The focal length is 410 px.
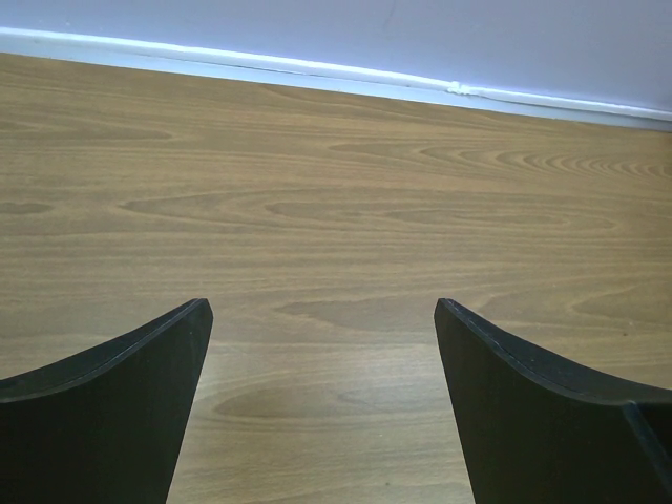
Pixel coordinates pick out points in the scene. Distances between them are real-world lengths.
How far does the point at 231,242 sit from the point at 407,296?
6.50 inches

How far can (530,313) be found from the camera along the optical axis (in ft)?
1.315

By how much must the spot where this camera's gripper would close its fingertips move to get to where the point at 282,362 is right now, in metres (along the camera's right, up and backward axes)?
(-0.039, -0.067, -0.184)

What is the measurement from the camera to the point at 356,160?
0.413 m

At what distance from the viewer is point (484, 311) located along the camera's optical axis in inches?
15.36

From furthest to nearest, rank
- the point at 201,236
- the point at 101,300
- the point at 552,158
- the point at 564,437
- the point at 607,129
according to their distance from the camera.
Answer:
1. the point at 607,129
2. the point at 552,158
3. the point at 201,236
4. the point at 101,300
5. the point at 564,437

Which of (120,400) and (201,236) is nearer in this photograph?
(120,400)

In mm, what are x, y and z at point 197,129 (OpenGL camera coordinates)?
(-132, 119, -384)

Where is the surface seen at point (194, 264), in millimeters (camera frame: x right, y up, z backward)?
(-120, -6, -343)

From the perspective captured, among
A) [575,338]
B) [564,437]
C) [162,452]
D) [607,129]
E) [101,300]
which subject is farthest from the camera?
[607,129]

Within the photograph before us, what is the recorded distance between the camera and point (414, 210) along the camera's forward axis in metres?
0.409

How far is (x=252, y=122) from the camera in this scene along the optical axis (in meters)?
0.400

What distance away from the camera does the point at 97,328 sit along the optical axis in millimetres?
310

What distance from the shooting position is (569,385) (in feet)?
0.234

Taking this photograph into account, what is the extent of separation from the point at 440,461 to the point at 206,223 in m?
0.281

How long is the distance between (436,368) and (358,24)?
0.338 metres

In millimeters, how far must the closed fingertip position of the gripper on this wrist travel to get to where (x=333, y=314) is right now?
209

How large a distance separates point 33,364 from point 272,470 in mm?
190

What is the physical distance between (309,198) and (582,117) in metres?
0.378

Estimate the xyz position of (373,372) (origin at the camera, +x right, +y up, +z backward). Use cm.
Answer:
(2.9, -9.7, -34.8)

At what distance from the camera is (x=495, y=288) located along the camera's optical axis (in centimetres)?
40.1

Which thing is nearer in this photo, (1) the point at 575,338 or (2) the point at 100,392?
(2) the point at 100,392

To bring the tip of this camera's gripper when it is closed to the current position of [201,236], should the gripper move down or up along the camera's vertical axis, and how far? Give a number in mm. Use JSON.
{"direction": "up", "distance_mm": 36}

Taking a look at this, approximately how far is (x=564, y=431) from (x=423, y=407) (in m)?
0.301

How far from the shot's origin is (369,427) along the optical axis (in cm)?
33.2

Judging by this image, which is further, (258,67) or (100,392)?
(258,67)

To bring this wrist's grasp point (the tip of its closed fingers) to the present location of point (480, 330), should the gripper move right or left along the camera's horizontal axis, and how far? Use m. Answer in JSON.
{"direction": "right", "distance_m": 0.044}
